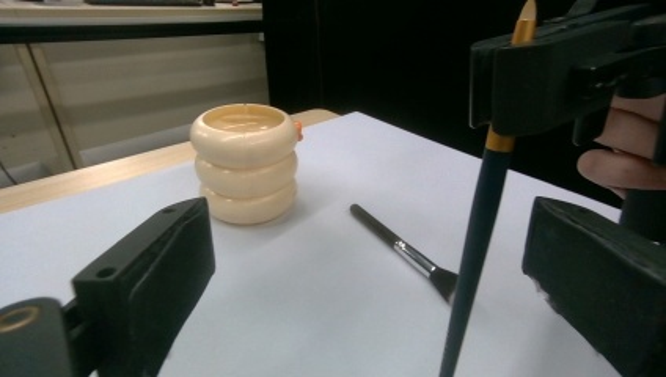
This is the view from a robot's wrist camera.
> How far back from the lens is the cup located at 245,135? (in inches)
12 inches.
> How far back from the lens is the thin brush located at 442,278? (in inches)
11 inches.
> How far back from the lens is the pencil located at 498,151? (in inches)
4 inches.
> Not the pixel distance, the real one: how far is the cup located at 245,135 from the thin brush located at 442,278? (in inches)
8 inches.
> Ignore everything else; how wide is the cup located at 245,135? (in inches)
4 inches.
